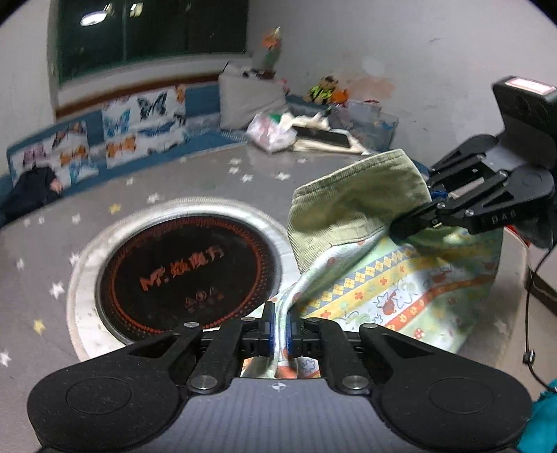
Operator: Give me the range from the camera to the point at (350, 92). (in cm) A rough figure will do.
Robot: Approx. 173 cm.
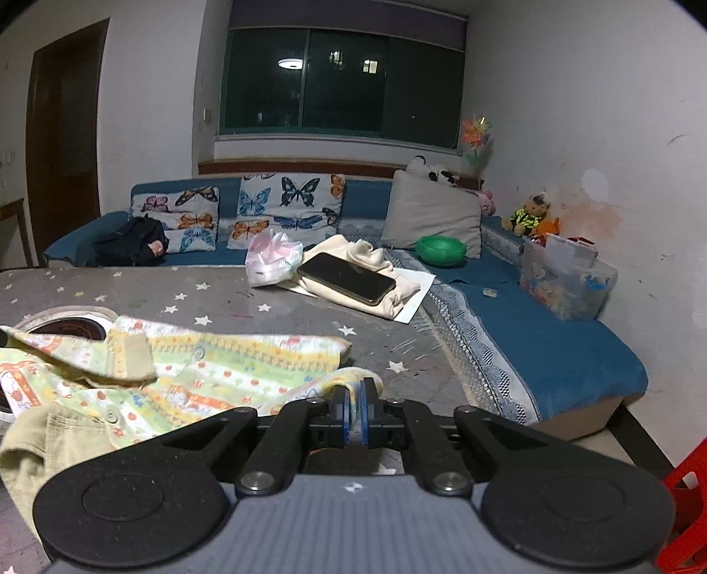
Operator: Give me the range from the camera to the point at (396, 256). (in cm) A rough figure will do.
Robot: Approx. 173 cm.
